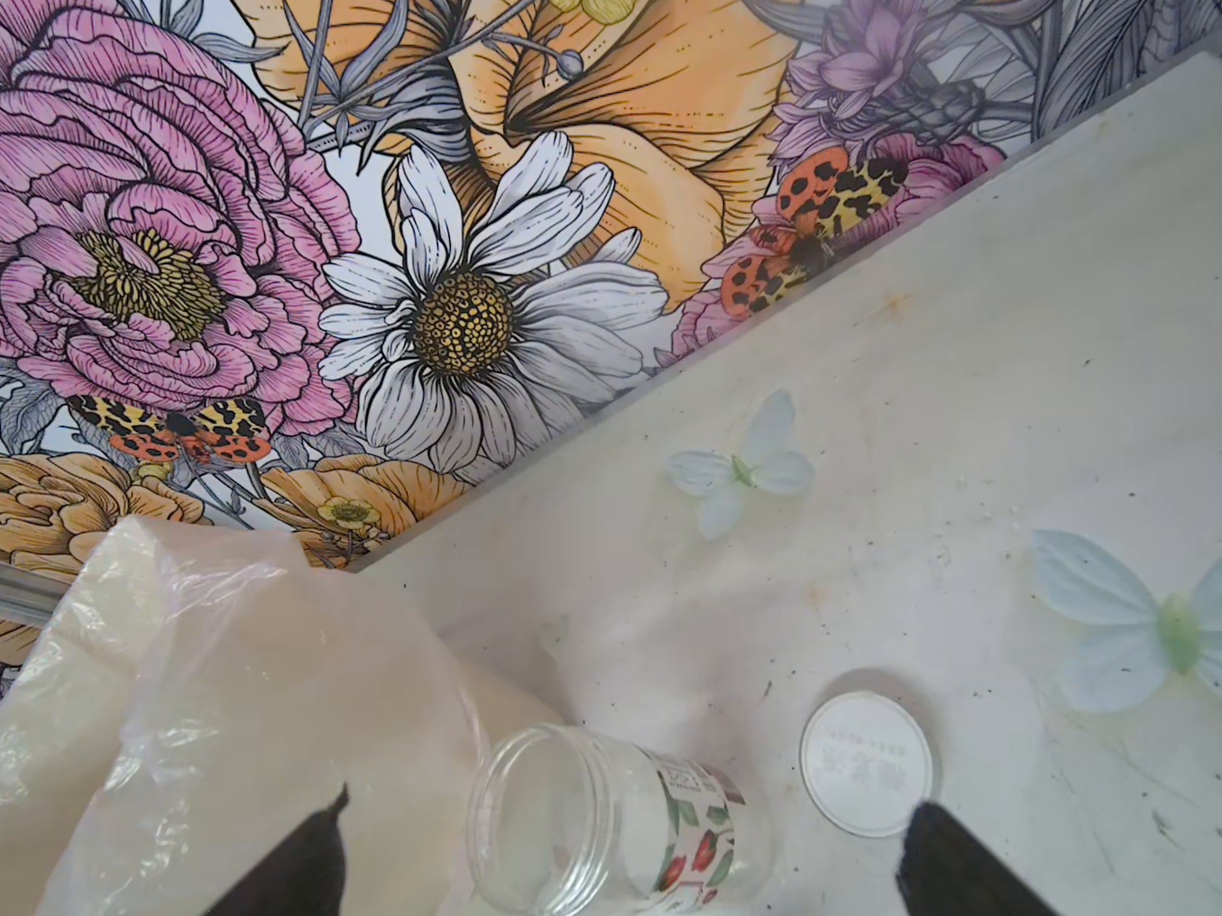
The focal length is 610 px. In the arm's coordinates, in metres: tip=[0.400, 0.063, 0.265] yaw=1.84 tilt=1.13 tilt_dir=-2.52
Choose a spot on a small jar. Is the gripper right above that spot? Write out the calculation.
Small jar: pixel (607, 828)
Going straight down, the gripper lands at: (958, 871)
Gap right in the image ≈ -0.086 m
Gap up in the image ≈ 0.010 m
Image right, in the arm's axes = (cos(yaw), sin(yaw)) = (cos(1.84), sin(1.84)) = (-0.266, 0.964)
Image up, in the arm's axes = (-sin(yaw), cos(yaw)) = (-0.964, -0.266)
Move = gap right × image right + gap up × image up = -0.086 × (-0.266, 0.964) + 0.010 × (-0.964, -0.266) = (0.013, -0.086) m
New position = tip + move = (0.400, 0.063) + (0.013, -0.086) = (0.413, -0.023) m
Length of the move = √(0.013² + (-0.086)²) = 0.087 m
Lined up (within 0.02 m)? 0.087 ≥ 0.02, so no
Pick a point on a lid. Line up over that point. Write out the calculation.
Lid: pixel (865, 746)
Going straight down, the gripper lands at: (958, 871)
Gap right in the image ≈ -0.028 m
Gap up in the image ≈ 0.051 m
Image right, in the arm's axes = (cos(yaw), sin(yaw)) = (cos(1.84), sin(1.84)) = (-0.266, 0.964)
Image up, in the arm's axes = (-sin(yaw), cos(yaw)) = (-0.964, -0.266)
Move = gap right × image right + gap up × image up = -0.028 × (-0.266, 0.964) + 0.051 × (-0.964, -0.266) = (-0.042, -0.041) m
New position = tip + move = (0.400, 0.063) + (-0.042, -0.041) = (0.358, 0.022) m
Length of the move = √((-0.042)² + (-0.041)²) = 0.059 m
Already lined up (within 0.02 m)? 0.059 ≥ 0.02, so no
